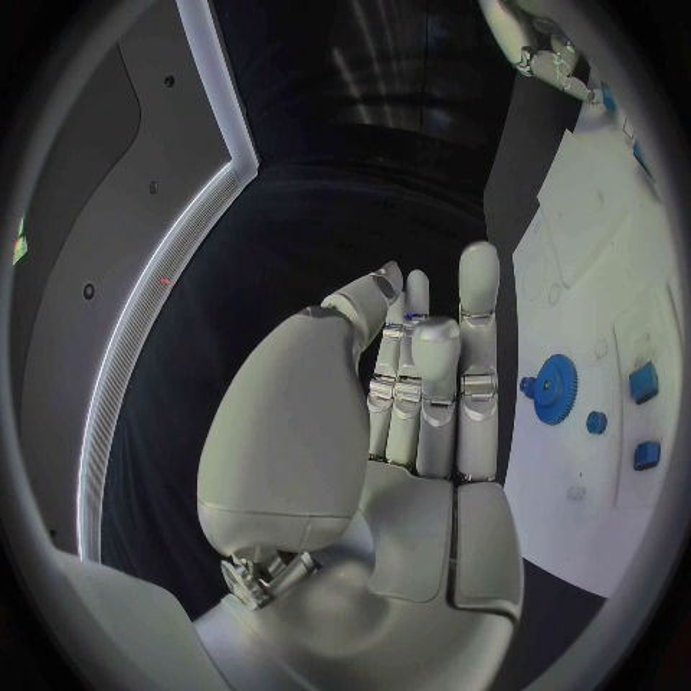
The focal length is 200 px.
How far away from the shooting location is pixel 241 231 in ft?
3.303

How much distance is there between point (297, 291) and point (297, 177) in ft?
2.716

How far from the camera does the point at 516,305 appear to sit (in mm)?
267

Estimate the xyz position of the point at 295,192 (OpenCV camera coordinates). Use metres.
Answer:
(-0.314, -0.752, 1.033)

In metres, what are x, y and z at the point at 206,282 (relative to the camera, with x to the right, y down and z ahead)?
(-0.777, -0.280, 0.897)

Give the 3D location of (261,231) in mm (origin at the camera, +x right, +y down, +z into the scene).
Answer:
(-475, -509, 952)

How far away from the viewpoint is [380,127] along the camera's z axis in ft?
2.705

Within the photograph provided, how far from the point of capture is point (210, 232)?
1.108 m

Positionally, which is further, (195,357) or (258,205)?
(258,205)

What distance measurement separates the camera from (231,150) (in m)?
1.048

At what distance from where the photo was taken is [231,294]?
0.820m

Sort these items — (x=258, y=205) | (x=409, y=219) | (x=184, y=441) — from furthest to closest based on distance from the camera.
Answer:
(x=258, y=205), (x=409, y=219), (x=184, y=441)

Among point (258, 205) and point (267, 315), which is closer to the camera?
point (267, 315)

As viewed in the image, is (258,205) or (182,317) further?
(258,205)

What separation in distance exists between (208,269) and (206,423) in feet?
2.395

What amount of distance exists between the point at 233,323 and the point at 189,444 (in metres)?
0.445

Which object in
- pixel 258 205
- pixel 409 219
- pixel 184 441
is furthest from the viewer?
pixel 258 205

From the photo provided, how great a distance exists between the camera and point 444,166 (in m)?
0.821

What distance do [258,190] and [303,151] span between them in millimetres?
393

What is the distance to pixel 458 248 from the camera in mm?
691

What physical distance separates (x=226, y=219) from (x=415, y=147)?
1270 millimetres

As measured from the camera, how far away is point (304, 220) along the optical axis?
2.951 ft

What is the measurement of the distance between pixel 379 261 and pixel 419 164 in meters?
0.653
